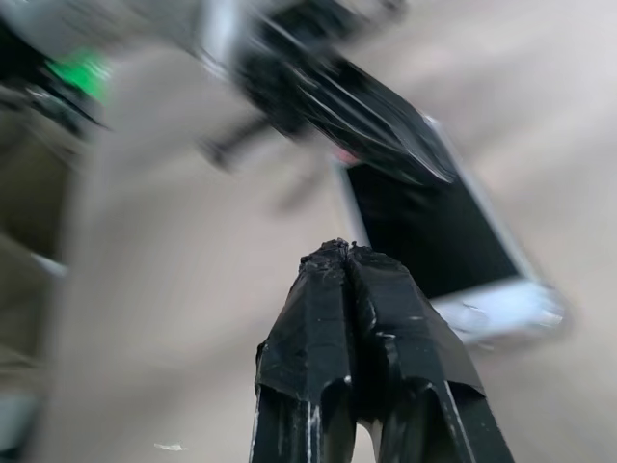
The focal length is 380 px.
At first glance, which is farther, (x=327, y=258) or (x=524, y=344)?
(x=524, y=344)

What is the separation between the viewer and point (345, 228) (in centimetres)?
17.4

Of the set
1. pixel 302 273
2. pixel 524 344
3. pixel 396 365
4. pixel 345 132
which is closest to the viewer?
pixel 396 365

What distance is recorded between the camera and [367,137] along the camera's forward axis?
0.16 metres

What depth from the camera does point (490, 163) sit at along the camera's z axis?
0.16m

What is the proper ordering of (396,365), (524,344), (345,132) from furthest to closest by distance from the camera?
(345,132) → (524,344) → (396,365)

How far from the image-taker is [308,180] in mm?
204

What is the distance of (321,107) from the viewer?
0.530 ft

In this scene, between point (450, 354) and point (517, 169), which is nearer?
point (450, 354)

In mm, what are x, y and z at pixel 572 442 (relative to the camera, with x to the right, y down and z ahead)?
(73, 58, 103)

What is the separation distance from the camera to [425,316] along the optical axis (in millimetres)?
65

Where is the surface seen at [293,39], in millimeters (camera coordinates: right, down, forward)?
(-4, -80, 158)

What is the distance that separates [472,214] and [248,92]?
0.363 feet

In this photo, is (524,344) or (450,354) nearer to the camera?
(450,354)

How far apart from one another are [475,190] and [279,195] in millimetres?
98

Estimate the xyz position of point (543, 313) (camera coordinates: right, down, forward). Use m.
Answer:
(0.078, 0.027, 0.122)

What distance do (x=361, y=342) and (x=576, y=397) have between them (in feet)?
0.28

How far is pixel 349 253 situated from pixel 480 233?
0.275ft

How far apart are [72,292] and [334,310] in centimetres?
20.8

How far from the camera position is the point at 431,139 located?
0.560 ft

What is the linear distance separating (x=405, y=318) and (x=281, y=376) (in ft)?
0.07

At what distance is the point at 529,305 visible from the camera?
0.12 m

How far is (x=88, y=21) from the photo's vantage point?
0.21 m
